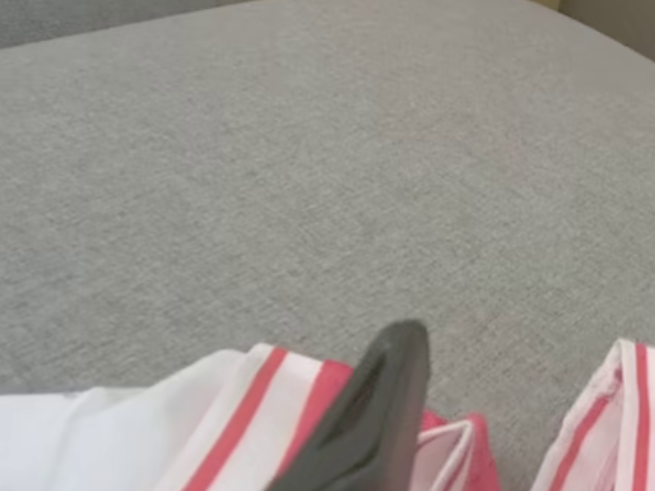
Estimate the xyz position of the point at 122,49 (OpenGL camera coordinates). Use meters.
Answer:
(-0.082, 0.082, -0.357)

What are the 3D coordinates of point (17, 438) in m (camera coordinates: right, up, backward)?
(-0.068, -0.045, -0.195)

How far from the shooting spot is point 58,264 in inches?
9.55

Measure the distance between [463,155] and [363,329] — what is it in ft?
0.396

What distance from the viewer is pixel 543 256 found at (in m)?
0.281

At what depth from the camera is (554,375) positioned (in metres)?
0.233

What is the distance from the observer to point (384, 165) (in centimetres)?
30.9

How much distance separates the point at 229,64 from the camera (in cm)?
35.5

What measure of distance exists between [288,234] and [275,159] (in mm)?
44

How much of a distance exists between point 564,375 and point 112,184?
0.527ft

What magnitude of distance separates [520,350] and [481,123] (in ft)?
0.482

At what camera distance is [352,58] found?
0.383 meters

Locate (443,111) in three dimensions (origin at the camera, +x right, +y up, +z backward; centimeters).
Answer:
(5.4, 6.4, -35.5)

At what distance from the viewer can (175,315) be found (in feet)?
0.762

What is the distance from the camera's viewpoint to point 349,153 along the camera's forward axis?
31.3 centimetres

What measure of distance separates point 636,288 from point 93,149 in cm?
20.2

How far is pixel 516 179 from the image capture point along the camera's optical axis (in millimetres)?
319
